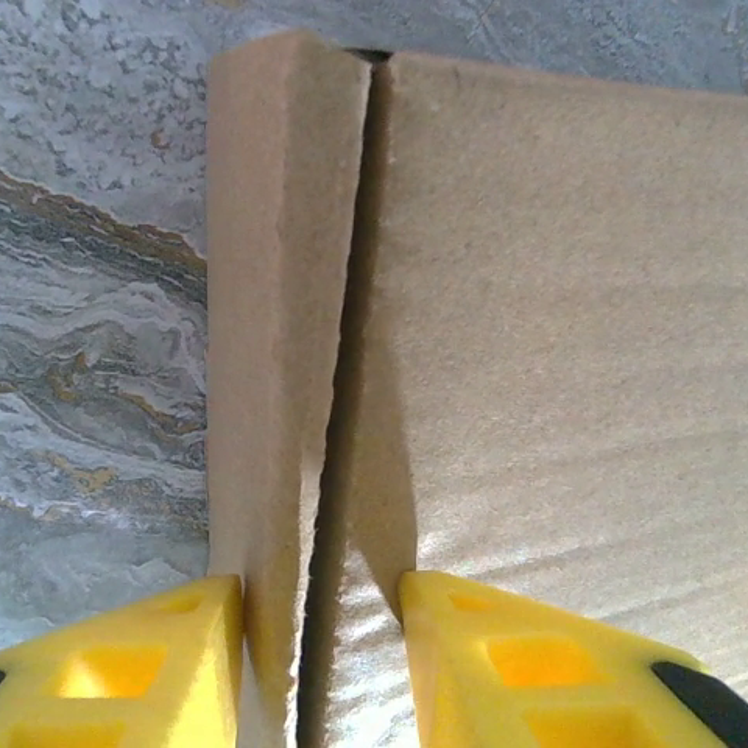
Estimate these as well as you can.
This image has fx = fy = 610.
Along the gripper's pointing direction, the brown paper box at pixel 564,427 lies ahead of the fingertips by 0.02 m.
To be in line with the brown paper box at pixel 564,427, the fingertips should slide 0.04 m right.
